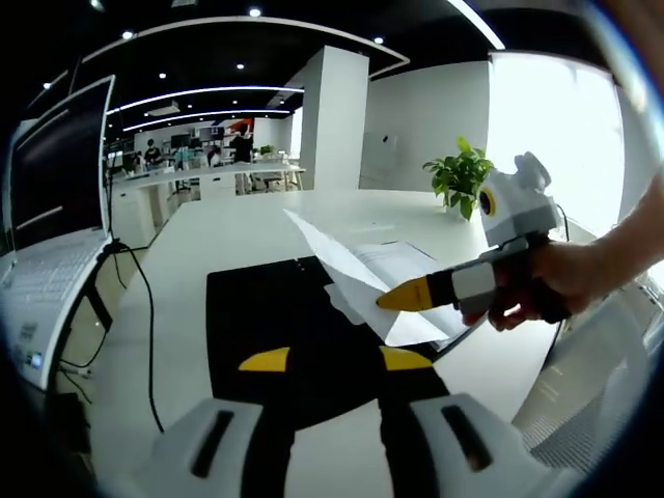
Prompt: Quick one: the spot at pixel <249, 246> or the spot at pixel <330, 107>, which is farther out from the camera?
Response: spot at pixel <330, 107>

Prompt: Along the optical axis, what's the offset from the spot at pixel <256, 256> to the spot at pixel <391, 138>, in inches? Roughly is fine. Digits only.
Response: 102

Prompt: Please report the distance between the lens and the spot at pixel <451, 203>. [inches] Roughly is fine. Digits only.
Response: 33

Prompt: Estimate the distance from the camera to the spot at pixel <274, 369>. [inches] Roughly is fine. Digits only.
Response: 3

Prompt: Give me the range from the camera to the spot at pixel <368, 91>. [inches] Roughly is fine. Digits only.
Response: 137

